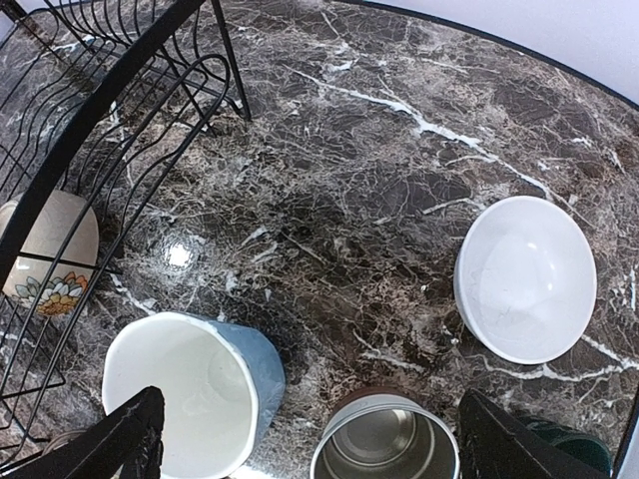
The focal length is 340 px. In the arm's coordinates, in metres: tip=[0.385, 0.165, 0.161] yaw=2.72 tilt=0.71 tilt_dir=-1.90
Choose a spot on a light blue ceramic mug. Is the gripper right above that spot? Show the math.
Light blue ceramic mug: pixel (218, 371)
Going straight down, the gripper lands at: (329, 364)
Gap right in the picture ≈ -0.081 m
Gap up in the picture ≈ -0.007 m
Picture right, in the arm's axes = (cos(yaw), sin(yaw)) = (cos(2.72), sin(2.72)) = (-0.912, 0.409)
Picture up, in the arm's axes = (-sin(yaw), cos(yaw)) = (-0.409, -0.912)
Move = gap right × picture right + gap up × picture up = -0.081 × (-0.912, 0.409) + (-0.007) × (-0.409, -0.912) = (0.077, -0.027) m
Goal = tip + move = (0.385, 0.165) + (0.077, -0.027) = (0.462, 0.138) m
Length of the move = √(0.077² + (-0.027)²) = 0.082 m
Lined up (within 0.02 m)? 0.082 ≥ 0.02, so no
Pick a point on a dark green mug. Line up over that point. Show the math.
Dark green mug: pixel (564, 438)
Going straight down, the gripper lands at: (329, 364)
Gap right in the picture ≈ 0.138 m
Gap up in the picture ≈ -0.050 m
Picture right, in the arm's axes = (cos(yaw), sin(yaw)) = (cos(2.72), sin(2.72)) = (-0.912, 0.409)
Picture up, in the arm's axes = (-sin(yaw), cos(yaw)) = (-0.409, -0.912)
Move = gap right × picture right + gap up × picture up = 0.138 × (-0.912, 0.409) + (-0.050) × (-0.409, -0.912) = (-0.105, 0.102) m
Goal = tip + move = (0.385, 0.165) + (-0.105, 0.102) = (0.280, 0.267) m
Length of the move = √((-0.105)² + 0.102²) = 0.146 m
Already lined up (within 0.02 m)? 0.146 ≥ 0.02, so no
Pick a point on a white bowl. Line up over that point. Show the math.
White bowl: pixel (524, 268)
Going straight down, the gripper lands at: (329, 364)
Gap right in the picture ≈ 0.153 m
Gap up in the picture ≈ 0.062 m
Picture right, in the arm's axes = (cos(yaw), sin(yaw)) = (cos(2.72), sin(2.72)) = (-0.912, 0.409)
Picture up, in the arm's axes = (-sin(yaw), cos(yaw)) = (-0.409, -0.912)
Move = gap right × picture right + gap up × picture up = 0.153 × (-0.912, 0.409) + 0.062 × (-0.409, -0.912) = (-0.165, 0.006) m
Goal = tip + move = (0.385, 0.165) + (-0.165, 0.006) = (0.220, 0.171) m
Length of the move = √((-0.165)² + 0.006²) = 0.165 m
Already lined up (within 0.02 m)? 0.165 ≥ 0.02, so no
